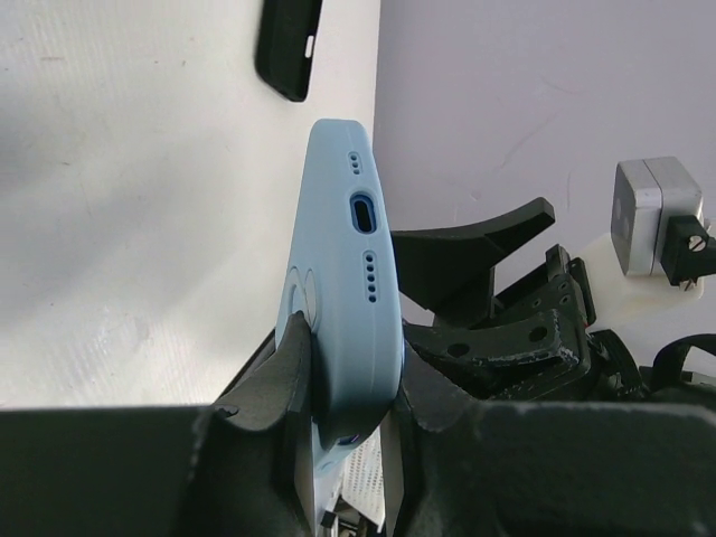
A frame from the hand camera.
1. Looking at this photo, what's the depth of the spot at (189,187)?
I'd estimate 28.6 cm.
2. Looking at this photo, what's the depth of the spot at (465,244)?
I'd estimate 26.1 cm.
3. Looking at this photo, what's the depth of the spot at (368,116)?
I'd estimate 66.1 cm.
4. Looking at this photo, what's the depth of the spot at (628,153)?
I'd estimate 61.8 cm.
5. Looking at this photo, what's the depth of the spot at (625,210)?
I'd estimate 18.9 cm.
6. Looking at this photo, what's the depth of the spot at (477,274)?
I'd estimate 27.1 cm.
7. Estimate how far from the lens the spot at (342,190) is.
Roughly 10.4 cm.
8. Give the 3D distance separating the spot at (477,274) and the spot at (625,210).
I'd say 9.7 cm.
